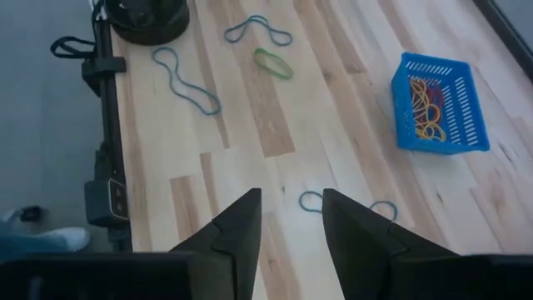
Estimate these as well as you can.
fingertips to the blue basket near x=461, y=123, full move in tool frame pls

0.289 m right; 0.049 m down; 0.308 m forward

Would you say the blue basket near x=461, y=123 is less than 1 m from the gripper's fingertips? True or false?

True

